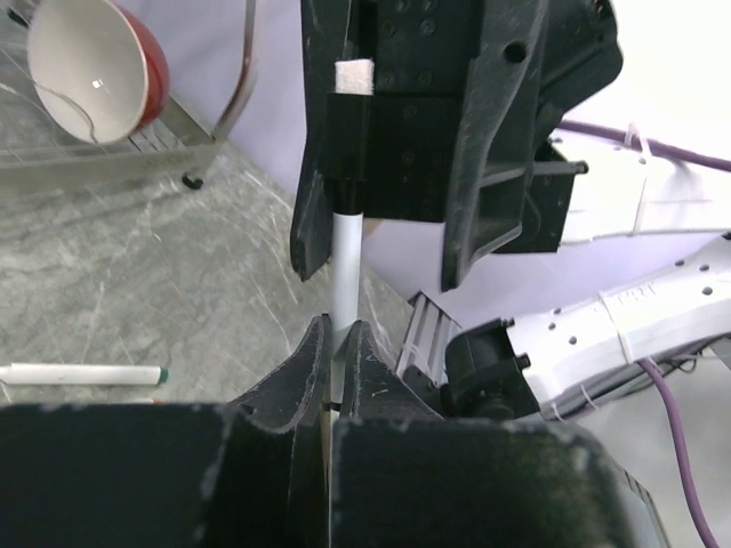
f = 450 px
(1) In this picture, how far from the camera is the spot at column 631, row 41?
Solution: Roughly 50 centimetres from the viewpoint.
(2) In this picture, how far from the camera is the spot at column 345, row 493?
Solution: Roughly 3 centimetres from the viewpoint.
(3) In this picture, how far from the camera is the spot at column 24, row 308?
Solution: Roughly 29 centimetres from the viewpoint.
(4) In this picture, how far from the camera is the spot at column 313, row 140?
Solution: Roughly 13 centimetres from the viewpoint.
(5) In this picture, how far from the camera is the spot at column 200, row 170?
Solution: Roughly 50 centimetres from the viewpoint.
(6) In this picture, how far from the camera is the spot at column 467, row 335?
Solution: Roughly 42 centimetres from the viewpoint.
